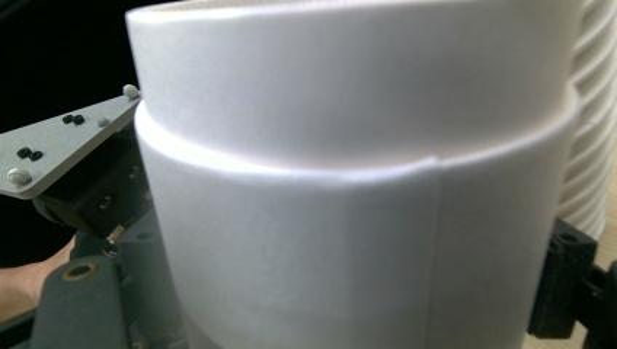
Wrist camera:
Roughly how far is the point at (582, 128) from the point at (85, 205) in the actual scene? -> approximately 20.6 cm
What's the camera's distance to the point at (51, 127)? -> approximately 14.0 cm
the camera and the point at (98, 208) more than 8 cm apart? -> yep
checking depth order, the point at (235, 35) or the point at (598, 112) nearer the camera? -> the point at (235, 35)
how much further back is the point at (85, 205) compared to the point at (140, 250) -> approximately 6.6 cm
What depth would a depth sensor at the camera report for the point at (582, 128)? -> approximately 12.3 cm
